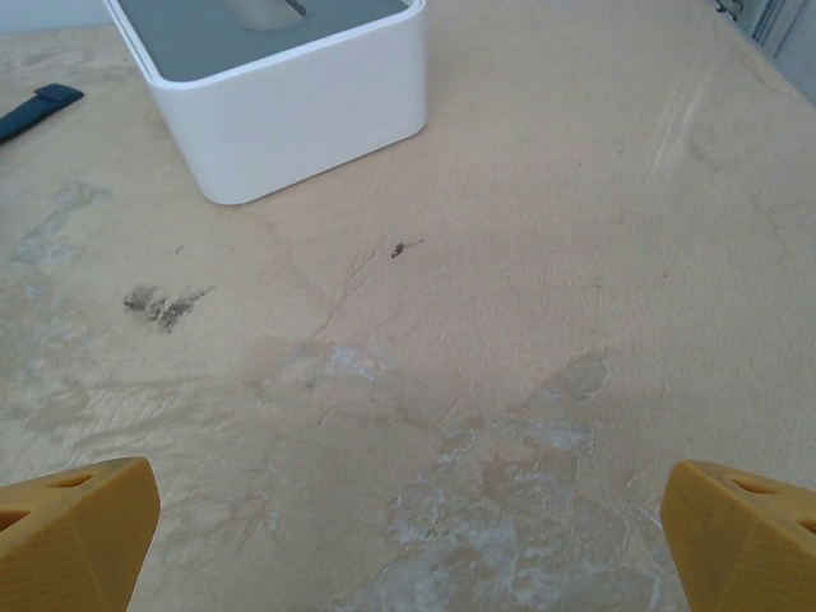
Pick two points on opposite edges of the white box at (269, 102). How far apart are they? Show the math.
Real size ≈ 12.1 cm
Endpoints: (156, 102), (426, 102)
Apparent size = 426 - 156 = 270 px
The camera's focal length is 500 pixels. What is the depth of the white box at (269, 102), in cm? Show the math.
Distance from the camera = focal length × real size / apparent size = 500 × 12.1 / 270 = 22.4 cm
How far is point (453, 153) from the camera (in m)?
0.247
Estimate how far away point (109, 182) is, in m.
0.250
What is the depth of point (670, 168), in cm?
23.2
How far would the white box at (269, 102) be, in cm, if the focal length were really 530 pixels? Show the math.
Distance from the camera = focal length × real size / apparent size = 530 × 12.1 / 270 = 23.8 cm
